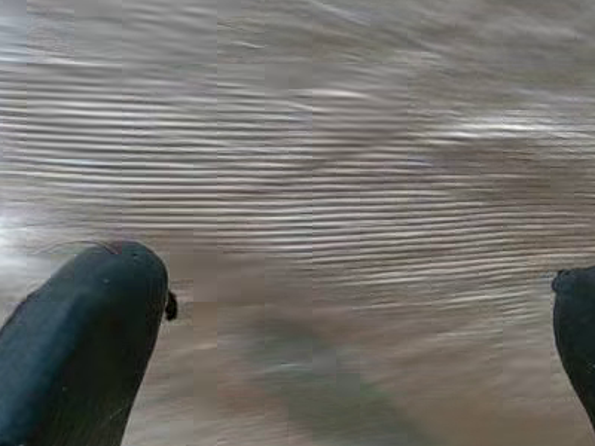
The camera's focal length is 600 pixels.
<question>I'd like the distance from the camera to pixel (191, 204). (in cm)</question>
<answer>13.7</answer>
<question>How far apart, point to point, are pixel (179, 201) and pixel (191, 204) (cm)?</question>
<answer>0.3</answer>
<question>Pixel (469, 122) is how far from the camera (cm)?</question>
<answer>14.1</answer>
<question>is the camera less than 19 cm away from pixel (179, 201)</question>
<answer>Yes.</answer>
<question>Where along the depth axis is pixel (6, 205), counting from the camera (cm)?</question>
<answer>13.4</answer>
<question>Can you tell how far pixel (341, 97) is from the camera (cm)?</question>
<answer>13.5</answer>
